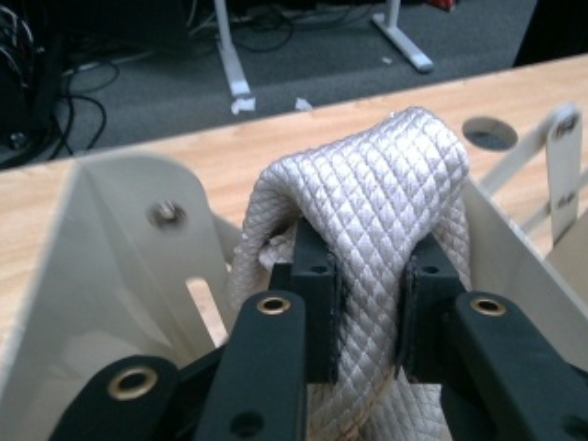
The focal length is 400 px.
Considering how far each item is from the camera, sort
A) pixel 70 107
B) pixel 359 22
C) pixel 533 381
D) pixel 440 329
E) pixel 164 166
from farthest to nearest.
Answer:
pixel 359 22, pixel 70 107, pixel 164 166, pixel 440 329, pixel 533 381

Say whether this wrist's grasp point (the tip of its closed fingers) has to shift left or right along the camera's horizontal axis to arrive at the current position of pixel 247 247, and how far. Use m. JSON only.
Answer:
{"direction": "left", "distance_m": 0.029}

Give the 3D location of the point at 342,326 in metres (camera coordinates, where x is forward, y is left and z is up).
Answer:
(0.083, -0.010, -0.022)

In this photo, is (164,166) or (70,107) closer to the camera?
(164,166)

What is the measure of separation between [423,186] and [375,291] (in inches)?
0.94

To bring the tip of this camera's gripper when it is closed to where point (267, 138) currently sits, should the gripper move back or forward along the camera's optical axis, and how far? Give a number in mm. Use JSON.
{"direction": "forward", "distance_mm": 242}

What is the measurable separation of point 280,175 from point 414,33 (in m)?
1.91

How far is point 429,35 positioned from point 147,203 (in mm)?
1921

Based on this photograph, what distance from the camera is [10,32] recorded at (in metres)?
1.31

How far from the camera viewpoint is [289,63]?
161.7 centimetres

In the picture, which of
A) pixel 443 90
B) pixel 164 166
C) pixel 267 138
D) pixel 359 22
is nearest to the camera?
pixel 164 166

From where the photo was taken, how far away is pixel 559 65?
1.383 ft

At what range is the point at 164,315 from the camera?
13.9cm

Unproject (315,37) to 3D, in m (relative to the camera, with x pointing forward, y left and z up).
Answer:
(1.745, -0.095, 0.803)

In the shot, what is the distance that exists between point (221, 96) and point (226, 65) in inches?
6.39

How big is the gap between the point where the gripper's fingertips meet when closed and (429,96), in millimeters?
328

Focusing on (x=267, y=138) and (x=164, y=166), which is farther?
(x=267, y=138)

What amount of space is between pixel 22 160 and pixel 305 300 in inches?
57.94

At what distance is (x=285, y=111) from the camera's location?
141.0cm

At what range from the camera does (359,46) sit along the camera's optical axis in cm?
169.5

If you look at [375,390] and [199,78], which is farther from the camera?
[199,78]

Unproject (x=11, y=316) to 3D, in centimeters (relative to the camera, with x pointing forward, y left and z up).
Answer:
(25.5, 17.3, -5.9)

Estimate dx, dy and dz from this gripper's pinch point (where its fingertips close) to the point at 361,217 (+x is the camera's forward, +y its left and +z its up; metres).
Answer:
(-0.031, 0.003, 0.008)

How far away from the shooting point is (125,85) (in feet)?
5.06

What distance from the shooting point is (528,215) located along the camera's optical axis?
28.9 centimetres

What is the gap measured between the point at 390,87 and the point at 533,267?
4.958ft

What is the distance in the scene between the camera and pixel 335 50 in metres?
1.68
